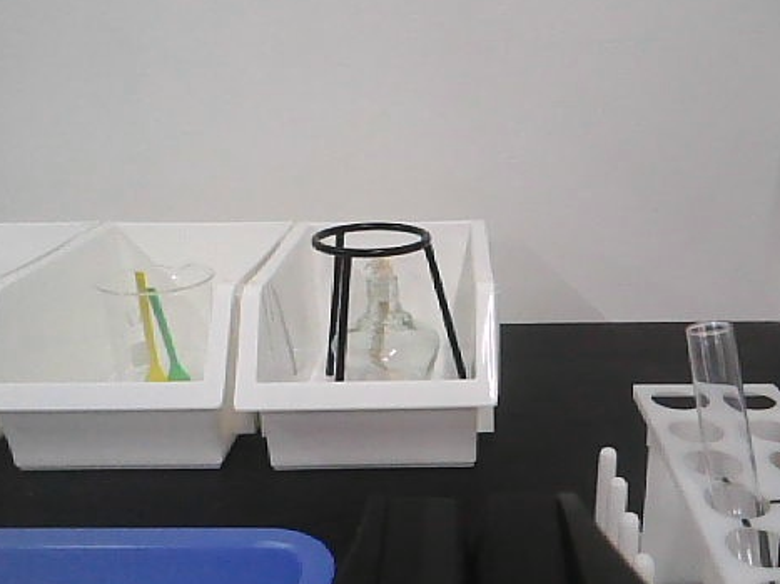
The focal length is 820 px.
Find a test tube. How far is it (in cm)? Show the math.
Pixel: (732, 496)
Edges: (702, 322), (740, 517)
Size in the image = √((740 − 702)² + (517 − 322)²) = 199 px
Physical size ≈ 7.2 cm
Distance = focal length × physical size ÷ size in the image = 820 × 7.2 ÷ 199 = 29.7 cm
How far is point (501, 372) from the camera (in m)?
0.661
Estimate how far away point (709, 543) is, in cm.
27.9
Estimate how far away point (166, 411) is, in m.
0.485
